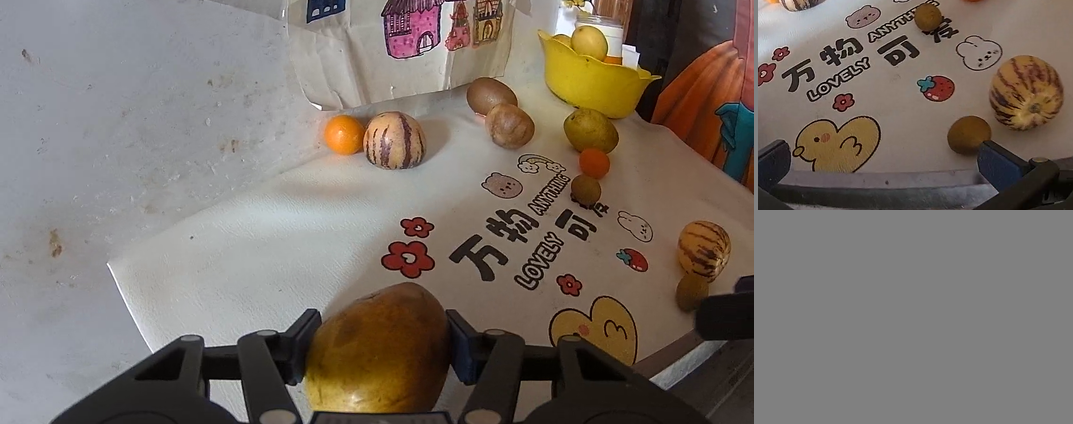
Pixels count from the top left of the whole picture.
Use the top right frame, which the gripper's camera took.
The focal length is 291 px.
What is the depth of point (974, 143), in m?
0.181
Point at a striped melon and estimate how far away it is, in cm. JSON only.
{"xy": [1026, 92], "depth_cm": 16.8}
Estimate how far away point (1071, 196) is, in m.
0.061
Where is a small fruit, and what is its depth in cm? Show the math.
Location: (968, 134)
Edge pixels: (953, 151), (983, 119)
Apparent size = √((983 − 953)² + (151 − 119)²) = 44 px
Real size ≈ 3.0 cm
Distance = focal length × real size / apparent size = 291 × 3.0 / 44 = 19.8 cm
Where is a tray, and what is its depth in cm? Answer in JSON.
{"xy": [881, 190], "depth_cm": 16.8}
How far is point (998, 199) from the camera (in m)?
0.066
